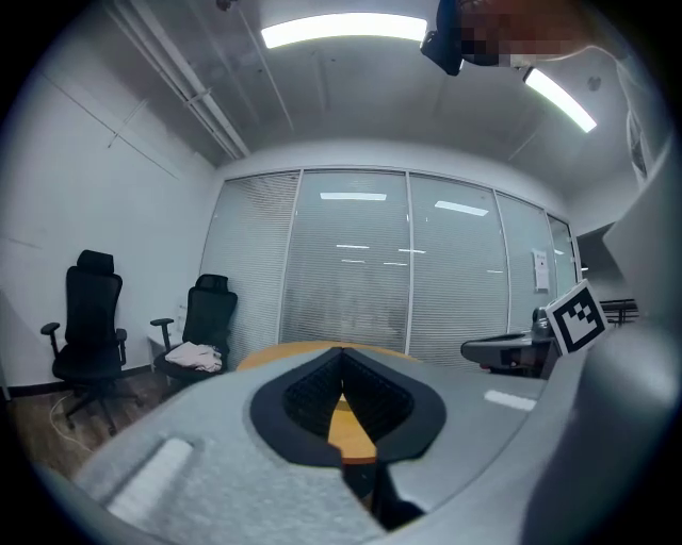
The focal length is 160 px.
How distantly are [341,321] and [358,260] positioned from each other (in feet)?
1.78

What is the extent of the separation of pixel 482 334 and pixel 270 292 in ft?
6.61

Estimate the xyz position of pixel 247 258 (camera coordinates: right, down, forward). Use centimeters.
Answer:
(-92.9, -12.0, 146.9)

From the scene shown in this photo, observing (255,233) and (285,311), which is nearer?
(285,311)

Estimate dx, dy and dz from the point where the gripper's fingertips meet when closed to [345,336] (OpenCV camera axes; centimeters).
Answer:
(3.1, 50.3, 116.6)

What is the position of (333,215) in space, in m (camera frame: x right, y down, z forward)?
(-0.076, -0.513, 1.459)

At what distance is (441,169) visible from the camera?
144.3 centimetres

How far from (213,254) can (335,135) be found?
6.587 ft

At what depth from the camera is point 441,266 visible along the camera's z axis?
1.29 m

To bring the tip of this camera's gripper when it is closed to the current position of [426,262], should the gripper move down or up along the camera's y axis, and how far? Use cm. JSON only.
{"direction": "up", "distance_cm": 12.1}

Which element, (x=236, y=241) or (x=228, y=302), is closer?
(x=228, y=302)

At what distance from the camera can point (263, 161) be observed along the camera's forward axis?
166.5cm

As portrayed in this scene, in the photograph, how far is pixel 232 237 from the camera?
5.005ft

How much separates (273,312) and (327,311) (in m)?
0.50

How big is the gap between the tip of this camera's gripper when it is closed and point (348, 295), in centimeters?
123.2

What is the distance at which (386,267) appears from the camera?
1337mm

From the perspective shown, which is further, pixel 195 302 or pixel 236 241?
pixel 236 241

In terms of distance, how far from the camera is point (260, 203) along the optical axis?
155.8cm

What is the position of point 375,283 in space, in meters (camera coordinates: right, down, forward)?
(0.289, 0.114, 1.324)

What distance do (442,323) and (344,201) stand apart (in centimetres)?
142.0

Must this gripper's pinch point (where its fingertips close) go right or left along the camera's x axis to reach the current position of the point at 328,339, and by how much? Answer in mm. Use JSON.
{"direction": "left", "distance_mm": 112}

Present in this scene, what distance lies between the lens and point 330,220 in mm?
1453

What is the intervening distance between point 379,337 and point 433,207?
1.32 meters

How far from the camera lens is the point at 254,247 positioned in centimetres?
148.0

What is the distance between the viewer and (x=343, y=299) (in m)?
1.33
